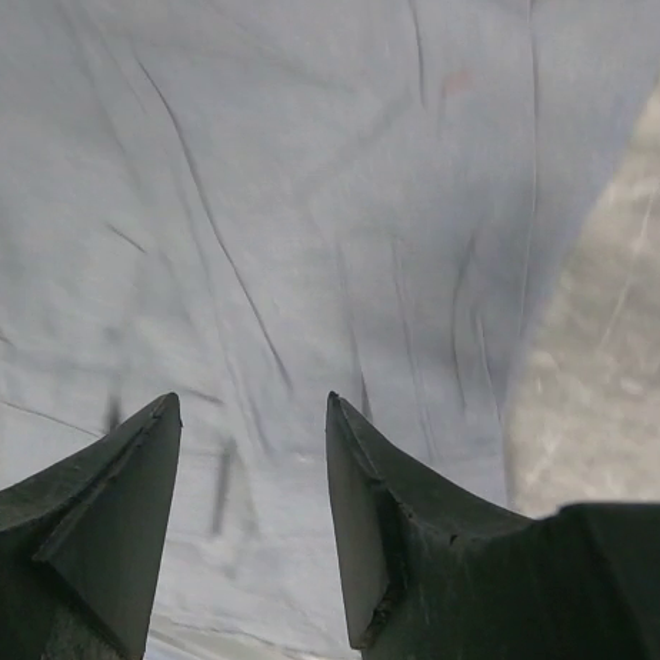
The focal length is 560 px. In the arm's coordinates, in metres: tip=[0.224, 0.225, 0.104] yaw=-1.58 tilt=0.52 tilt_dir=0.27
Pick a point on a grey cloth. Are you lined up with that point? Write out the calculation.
Grey cloth: at (273, 229)
Where the gripper would land: (295, 300)
Error right in the image: about -0.009 m
Error up in the image: about 0.030 m
Image right, in the arm's axes = (cos(yaw), sin(yaw)) = (cos(-1.58), sin(-1.58)) = (-0.009, -1.000)
Image up, in the arm's axes = (-sin(yaw), cos(yaw)) = (1.000, -0.009)
Move = error right * image right + error up * image up = -0.009 * (-0.009, -1.000) + 0.030 * (1.000, -0.009) = (0.030, 0.009) m
New position = tip + move = (0.224, 0.225) + (0.030, 0.009) = (0.254, 0.234) m
Length of the move = sqrt(0.030^2 + 0.009^2) = 0.031 m
Lined up (within 0.02 m)? 0.031 >= 0.02, so no
